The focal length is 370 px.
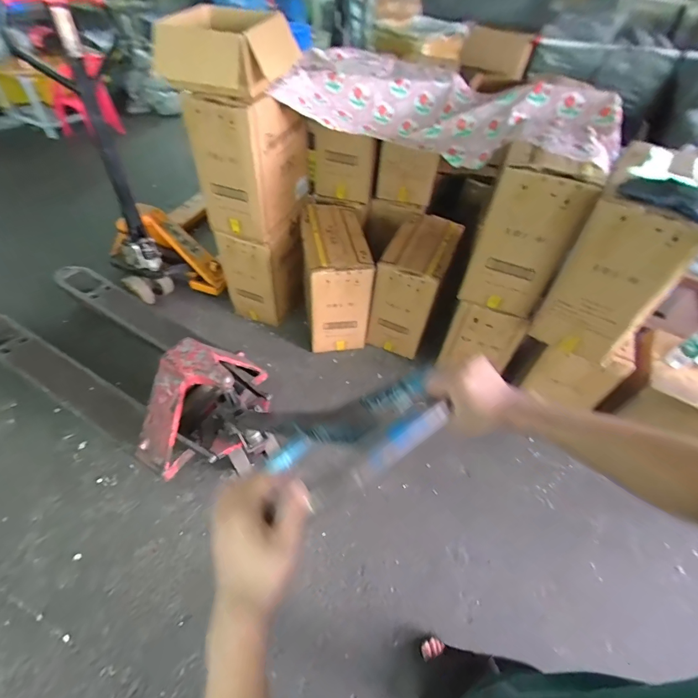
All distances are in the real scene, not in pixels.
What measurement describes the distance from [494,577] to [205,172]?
1.831 m

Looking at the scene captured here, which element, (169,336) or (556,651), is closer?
(556,651)

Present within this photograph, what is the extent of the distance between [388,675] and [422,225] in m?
1.649

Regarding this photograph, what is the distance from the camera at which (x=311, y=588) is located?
118.7cm

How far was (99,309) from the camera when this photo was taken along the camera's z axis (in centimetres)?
189.6

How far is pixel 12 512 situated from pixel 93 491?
245 millimetres

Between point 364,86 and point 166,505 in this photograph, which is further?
point 364,86

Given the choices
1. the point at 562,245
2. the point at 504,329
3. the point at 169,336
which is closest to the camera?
the point at 562,245

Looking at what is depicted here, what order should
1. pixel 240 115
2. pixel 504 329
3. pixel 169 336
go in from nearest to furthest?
pixel 240 115 → pixel 504 329 → pixel 169 336

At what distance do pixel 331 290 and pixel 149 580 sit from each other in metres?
1.206

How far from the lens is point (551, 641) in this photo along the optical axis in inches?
45.83

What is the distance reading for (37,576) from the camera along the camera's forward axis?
1.189 meters

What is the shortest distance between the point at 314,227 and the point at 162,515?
127.2cm

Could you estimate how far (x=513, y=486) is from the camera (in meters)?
1.487

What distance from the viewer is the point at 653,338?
4.688 feet

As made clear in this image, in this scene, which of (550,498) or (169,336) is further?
(169,336)

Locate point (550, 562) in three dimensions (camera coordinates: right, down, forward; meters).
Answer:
(0.749, 0.797, 1.378)

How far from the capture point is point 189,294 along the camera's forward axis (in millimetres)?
2155

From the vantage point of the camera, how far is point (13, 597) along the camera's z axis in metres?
1.168

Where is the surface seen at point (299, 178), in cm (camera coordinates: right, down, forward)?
(-23.5, -80.9, 175.8)

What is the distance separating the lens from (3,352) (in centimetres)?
160.6

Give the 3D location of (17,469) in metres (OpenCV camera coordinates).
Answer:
(-1.310, 0.477, 1.461)

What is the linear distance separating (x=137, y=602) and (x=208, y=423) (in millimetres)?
643
